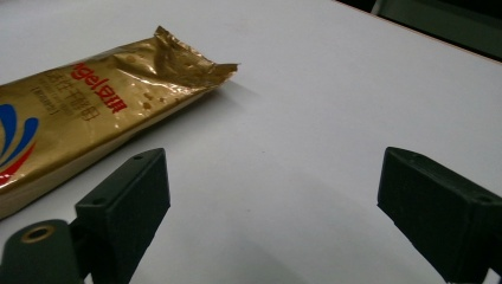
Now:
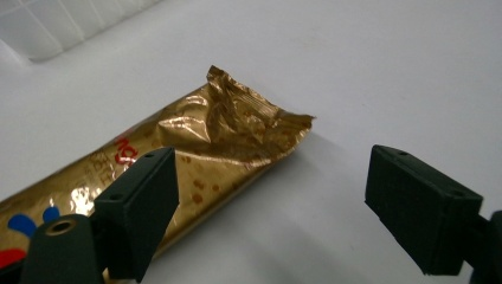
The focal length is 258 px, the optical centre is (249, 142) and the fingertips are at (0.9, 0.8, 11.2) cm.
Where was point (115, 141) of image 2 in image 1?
[72, 64]
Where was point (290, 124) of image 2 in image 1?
[222, 70]
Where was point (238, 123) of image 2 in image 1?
[180, 69]
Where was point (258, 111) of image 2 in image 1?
[197, 63]
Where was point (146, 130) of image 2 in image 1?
[102, 57]
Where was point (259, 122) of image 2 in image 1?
[197, 69]
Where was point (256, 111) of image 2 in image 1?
[195, 63]
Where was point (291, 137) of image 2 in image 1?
[222, 77]
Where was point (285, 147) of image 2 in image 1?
[217, 82]
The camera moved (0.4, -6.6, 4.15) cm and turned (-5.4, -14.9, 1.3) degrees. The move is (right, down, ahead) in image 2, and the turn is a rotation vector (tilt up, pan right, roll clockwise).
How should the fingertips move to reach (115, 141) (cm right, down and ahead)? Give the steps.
Match in image 1: (72, 64)
Lens distortion: small
Corrected for the turn = (72, 64) rotated by (5.4, 14.9, -1.3) degrees = (152, 52)
Parallax in y = 52 − 141 = -89 px
Pixels from centre = 52 − 142 = -90 px
Depth = (focal length × move down − pixels from centre × move ahead) ÷ parallax = (258 × (-6.6) − (-90) × 4.15) ÷ (-89) = (-1702.8 − (-373.5)) ÷ (-89) = -1329.3 ÷ (-89) = 14.9 cm
Right of the camera = (x − centre x) × depth ÷ focal length = (115 − 249) × 14.9 ÷ 258 = -7.7 cm
Down from the camera = (y − centre y) × depth ÷ focal length = (141 − 142) × 14.9 ÷ 258 = -0.1 cm
From the fingertips = (right, down, depth) − fingertips = (-7.7, -0.1, 14.9) − (0.9, 0.8, 11.2) = (-8.6, -0.9, 3.7) cm
Between the fingers? no
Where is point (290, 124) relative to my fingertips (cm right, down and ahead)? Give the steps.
Match in image 1: (222, 70)
Lens distortion: small
Corrected for the turn = (222, 70) rotated by (5.4, 14.9, -1.3) degrees = (288, 42)
Parallax in y = 42 − 124 = -82 px
Pixels from centre = 42 − 142 = -100 px
Depth = (focal length × move down − pixels from centre × move ahead) ÷ parallax = (258 × (-6.6) − (-100) × 4.15) ÷ (-82) = (-1702.8 − (-415)) ÷ (-82) = -1287.8 ÷ (-82) = 15.7 cm
Right of the camera = (x − centre x) × depth ÷ focal length = (290 − 249) × 15.7 ÷ 258 = 2.5 cm
Down from the camera = (y − centre y) × depth ÷ focal length = (124 − 142) × 15.7 ÷ 258 = -1.1 cm
From the fingertips = (right, down, depth) − fingertips = (2.5, -1.1, 15.7) − (0.9, 0.8, 11.2) = (1.6, -1.9, 4.5) cm
Between the fingers? no
